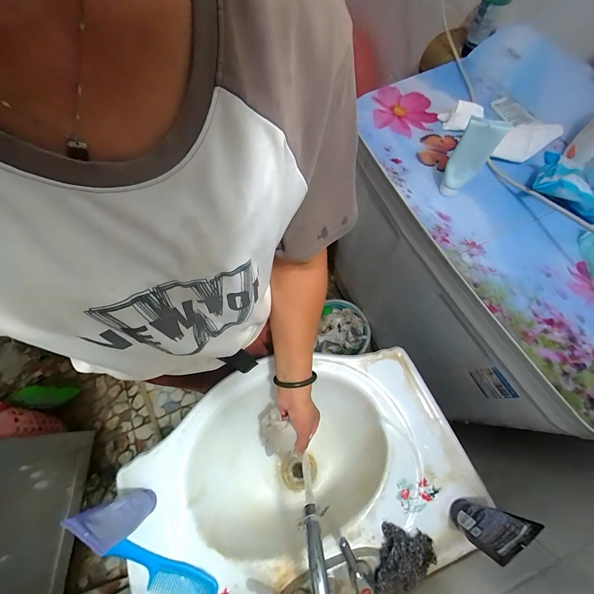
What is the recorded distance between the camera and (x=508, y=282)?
51.2cm

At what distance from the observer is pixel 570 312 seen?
1.565 feet

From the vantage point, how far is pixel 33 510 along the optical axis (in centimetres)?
107.0

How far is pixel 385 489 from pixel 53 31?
25.94 inches

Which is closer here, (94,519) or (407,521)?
(94,519)

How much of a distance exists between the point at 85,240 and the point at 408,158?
0.643 meters

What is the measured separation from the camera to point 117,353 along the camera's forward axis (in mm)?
265

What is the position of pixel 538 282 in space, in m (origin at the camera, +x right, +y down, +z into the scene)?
(0.426, -0.025, 0.502)

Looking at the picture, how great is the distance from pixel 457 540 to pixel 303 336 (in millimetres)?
429

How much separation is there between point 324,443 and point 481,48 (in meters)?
1.170

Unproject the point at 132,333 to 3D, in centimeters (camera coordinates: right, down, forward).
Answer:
(-13.7, 3.1, 23.6)

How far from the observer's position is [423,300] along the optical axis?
0.699 meters

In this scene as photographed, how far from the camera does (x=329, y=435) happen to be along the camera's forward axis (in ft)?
2.276

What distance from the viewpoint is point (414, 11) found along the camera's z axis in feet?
3.501

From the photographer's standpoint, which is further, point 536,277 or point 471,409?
point 471,409

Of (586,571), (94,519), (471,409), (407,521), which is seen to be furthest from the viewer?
(471,409)

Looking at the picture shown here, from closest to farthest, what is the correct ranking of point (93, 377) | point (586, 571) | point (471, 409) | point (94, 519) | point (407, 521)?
1. point (586, 571)
2. point (94, 519)
3. point (407, 521)
4. point (471, 409)
5. point (93, 377)

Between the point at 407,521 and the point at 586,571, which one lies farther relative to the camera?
the point at 407,521

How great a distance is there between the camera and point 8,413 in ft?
3.549

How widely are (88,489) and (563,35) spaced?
2128 millimetres

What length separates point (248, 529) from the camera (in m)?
0.569

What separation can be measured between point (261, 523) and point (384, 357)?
42.3cm

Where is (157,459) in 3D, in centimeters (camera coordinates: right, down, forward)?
(-26.5, 30.8, 54.0)
